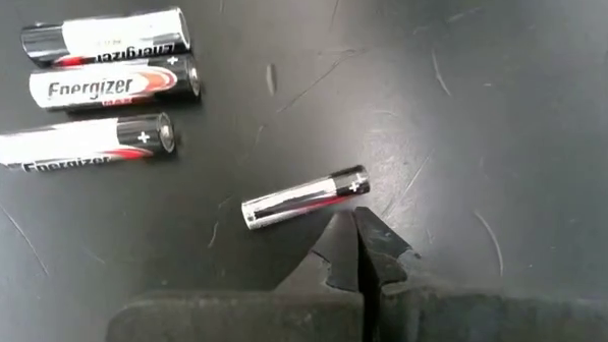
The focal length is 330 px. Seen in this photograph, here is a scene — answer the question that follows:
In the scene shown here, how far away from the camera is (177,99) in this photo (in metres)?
0.12

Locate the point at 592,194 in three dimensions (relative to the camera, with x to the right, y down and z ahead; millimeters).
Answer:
(105, 9, 116)

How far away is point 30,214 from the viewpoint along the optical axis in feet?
0.36

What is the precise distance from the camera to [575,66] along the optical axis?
123mm

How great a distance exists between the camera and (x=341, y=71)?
121 millimetres

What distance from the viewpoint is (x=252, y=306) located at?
3.5 centimetres

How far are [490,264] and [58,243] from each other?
146 millimetres

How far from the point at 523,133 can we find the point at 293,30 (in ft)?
0.31

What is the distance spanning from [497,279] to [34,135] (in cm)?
16.0

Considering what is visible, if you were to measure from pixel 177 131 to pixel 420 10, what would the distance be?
0.334 feet

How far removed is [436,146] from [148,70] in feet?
0.34

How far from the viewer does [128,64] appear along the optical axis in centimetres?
11.0

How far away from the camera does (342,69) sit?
0.396 ft

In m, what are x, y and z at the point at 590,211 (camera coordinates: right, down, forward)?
(0.103, 0.015, 0.115)

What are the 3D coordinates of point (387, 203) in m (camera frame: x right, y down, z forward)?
(0.029, 0.011, 0.114)

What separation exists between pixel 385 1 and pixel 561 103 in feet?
0.25

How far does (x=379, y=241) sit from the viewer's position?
0.259ft

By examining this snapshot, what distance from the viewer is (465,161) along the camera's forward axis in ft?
0.38
